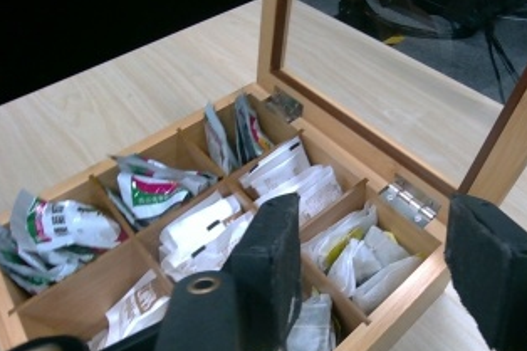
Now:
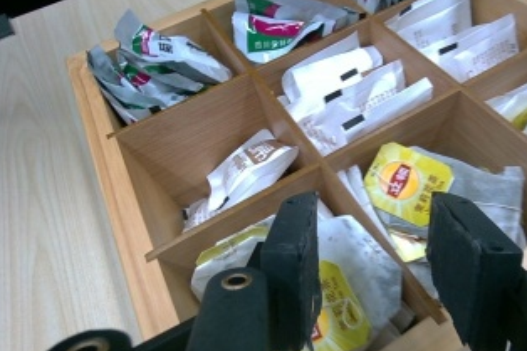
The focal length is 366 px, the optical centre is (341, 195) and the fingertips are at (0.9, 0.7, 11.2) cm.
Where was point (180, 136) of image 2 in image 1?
[77, 294]
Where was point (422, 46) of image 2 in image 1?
[272, 188]
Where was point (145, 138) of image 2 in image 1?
[44, 305]
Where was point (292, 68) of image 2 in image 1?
[168, 226]
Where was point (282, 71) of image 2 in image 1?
[160, 230]
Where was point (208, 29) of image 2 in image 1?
[97, 190]
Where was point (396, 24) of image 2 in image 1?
[249, 178]
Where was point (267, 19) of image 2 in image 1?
[147, 179]
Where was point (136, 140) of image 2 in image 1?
[36, 308]
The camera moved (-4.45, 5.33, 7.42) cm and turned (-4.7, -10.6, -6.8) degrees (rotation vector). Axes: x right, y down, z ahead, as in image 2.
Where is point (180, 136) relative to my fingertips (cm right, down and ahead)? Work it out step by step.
In image 1: (77, 294)
Lens distortion: small
Without the rotation = (77, 294) rotated by (4.7, 10.6, 6.8) degrees = (165, 230)
Disparity in y = 230 - 136 = 94 px
Pixels from centre = 230 - 195 = 35 px
Depth = (focal length × move down - pixels from centre × move ahead) / disparity = (366 × 5.33 - 35 × 7.42) / 94 = (1950.78 - 259.7) / 94 = 1691.08 / 94 = 18.0 cm
Right of the camera = (x - centre x) × depth / focal length = (180 - 341) × 18.0 / 366 = -7.9 cm
Down from the camera = (y - centre y) × depth / focal length = (136 - 195) × 18.0 / 366 = -2.9 cm
Offset = (right, down, depth) - fingertips = (-7.9, -2.9, 18.0) - (0.9, 0.7, 11.2) = (-8.8, -3.6, 6.8) cm
If I closed now, would that point be between the fingertips? no
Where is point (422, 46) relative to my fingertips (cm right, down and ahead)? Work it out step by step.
In image 1: (272, 188)
Lens distortion: small
Without the rotation = (272, 188) rotated by (4.7, 10.6, 6.8) degrees = (343, 154)
Disparity in y = 154 - 46 = 108 px
Pixels from centre = 154 - 195 = -41 px
Depth = (focal length × move down - pixels from centre × move ahead) / disparity = (366 × 5.33 - (-41) × 7.42) / 108 = (1950.78 - (-304.22)) / 108 = 2255 / 108 = 20.9 cm
Right of the camera = (x - centre x) × depth / focal length = (422 - 341) × 20.9 / 366 = 4.6 cm
Down from the camera = (y - centre y) × depth / focal length = (46 - 195) × 20.9 / 366 = -8.5 cm
Offset = (right, down, depth) - fingertips = (4.6, -8.5, 20.9) - (0.9, 0.7, 11.2) = (3.7, -9.2, 9.7) cm
If I closed now, would that point be between the fingertips? no
